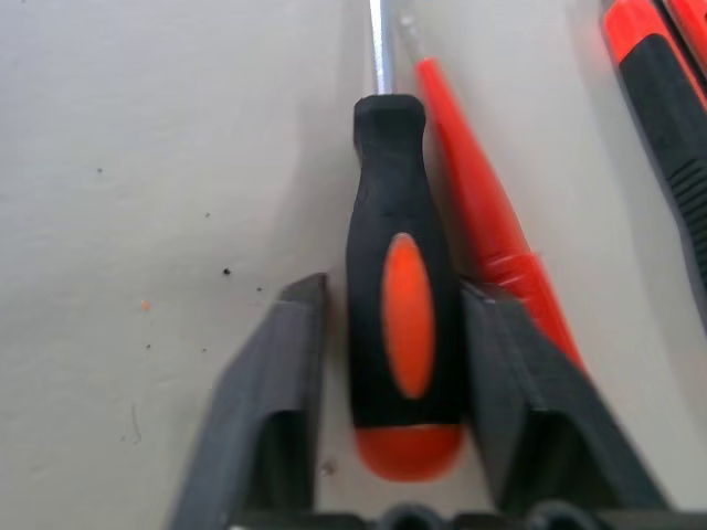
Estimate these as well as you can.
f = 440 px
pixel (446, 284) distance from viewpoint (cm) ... 8.5
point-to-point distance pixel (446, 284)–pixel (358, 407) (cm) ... 2.9
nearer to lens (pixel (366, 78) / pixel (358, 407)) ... pixel (358, 407)
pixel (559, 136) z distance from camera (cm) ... 12.4
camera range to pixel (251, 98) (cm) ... 11.0
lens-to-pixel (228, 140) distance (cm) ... 10.7
